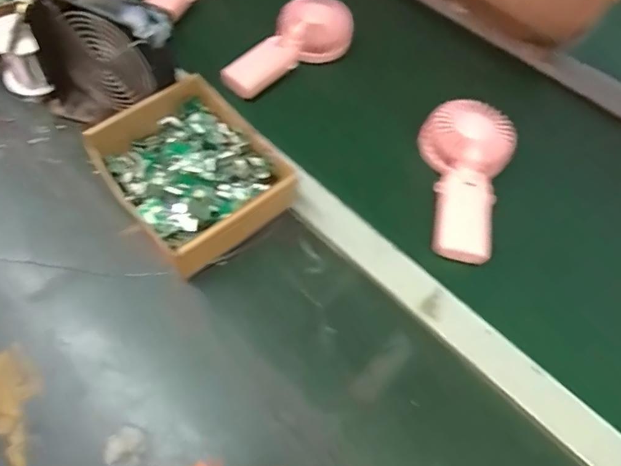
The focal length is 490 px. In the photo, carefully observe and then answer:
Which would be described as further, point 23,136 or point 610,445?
point 23,136

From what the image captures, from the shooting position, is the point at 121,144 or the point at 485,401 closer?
the point at 485,401

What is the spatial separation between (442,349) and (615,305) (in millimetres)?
438

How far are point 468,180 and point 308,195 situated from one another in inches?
6.75

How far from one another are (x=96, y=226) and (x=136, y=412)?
0.177 metres

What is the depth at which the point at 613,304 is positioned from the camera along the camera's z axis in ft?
2.409

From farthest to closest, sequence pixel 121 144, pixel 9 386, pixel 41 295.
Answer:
pixel 121 144 > pixel 41 295 > pixel 9 386

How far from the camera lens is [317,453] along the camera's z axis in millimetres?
401

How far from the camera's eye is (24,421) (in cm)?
36.2

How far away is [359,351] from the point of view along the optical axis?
1.422 ft

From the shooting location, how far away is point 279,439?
39.8 centimetres

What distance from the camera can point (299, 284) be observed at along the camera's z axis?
0.449 m

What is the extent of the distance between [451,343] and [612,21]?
64.3 cm

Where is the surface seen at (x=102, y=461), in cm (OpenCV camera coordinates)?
(-15.5, 16.9, 36.1)

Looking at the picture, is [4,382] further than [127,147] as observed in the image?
No

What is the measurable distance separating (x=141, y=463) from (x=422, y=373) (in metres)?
0.232

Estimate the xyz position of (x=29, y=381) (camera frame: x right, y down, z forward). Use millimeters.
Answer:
(-222, 117, 372)

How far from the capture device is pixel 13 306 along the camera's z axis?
1.316 ft

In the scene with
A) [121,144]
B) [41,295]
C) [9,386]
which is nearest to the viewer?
[9,386]

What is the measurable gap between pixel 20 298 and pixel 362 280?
0.302 metres

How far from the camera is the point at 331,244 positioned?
456 millimetres

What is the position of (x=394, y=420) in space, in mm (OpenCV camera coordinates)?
(67, 152, 420)

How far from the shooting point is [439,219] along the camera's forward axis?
49.4 cm
